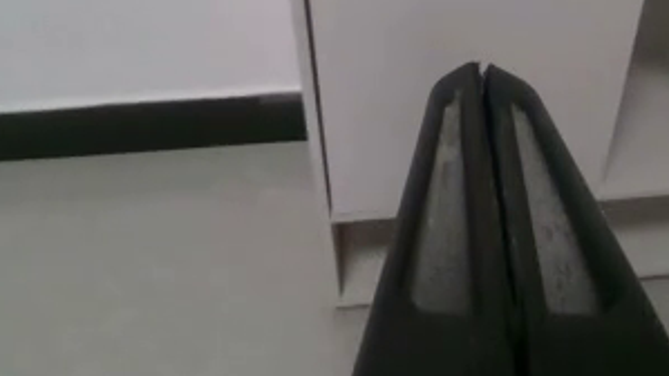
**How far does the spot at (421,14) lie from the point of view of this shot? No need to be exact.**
0.55 metres

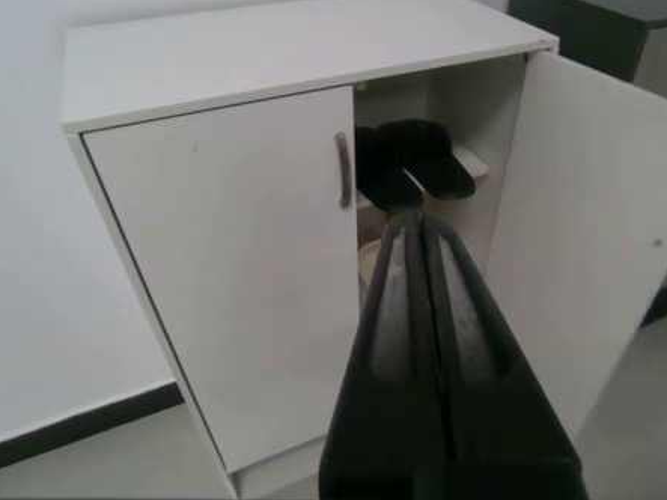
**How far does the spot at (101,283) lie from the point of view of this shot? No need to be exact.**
0.93 metres

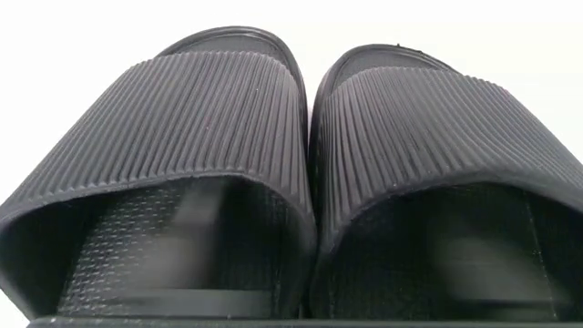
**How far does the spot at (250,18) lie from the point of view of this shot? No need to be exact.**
0.23 metres

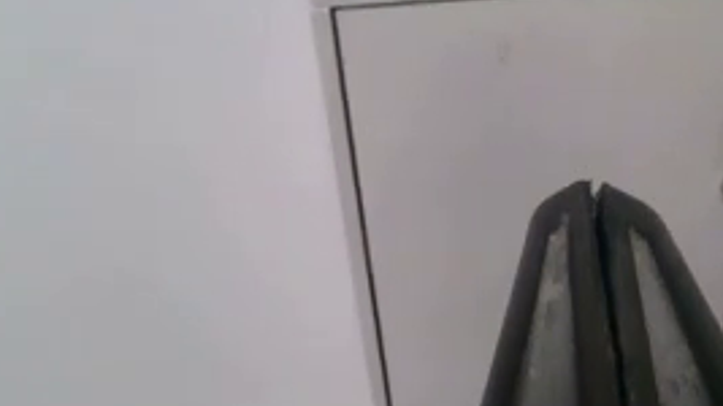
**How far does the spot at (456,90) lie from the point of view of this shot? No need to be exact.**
0.51 metres

